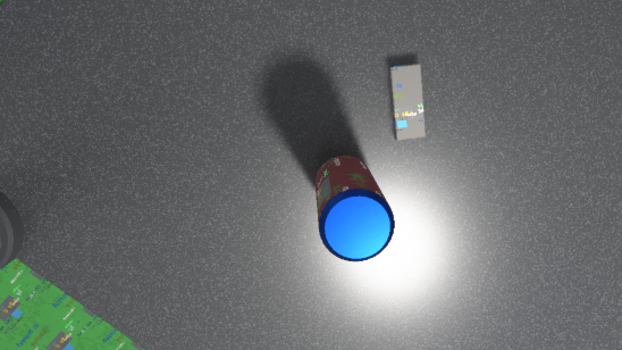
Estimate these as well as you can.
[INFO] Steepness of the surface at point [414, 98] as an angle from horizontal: 0°
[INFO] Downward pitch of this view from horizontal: 77°
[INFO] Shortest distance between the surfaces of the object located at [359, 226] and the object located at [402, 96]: 35mm
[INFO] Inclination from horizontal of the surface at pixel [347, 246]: 0°
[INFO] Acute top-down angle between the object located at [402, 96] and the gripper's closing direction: 84°
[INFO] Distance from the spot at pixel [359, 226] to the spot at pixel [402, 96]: 152mm
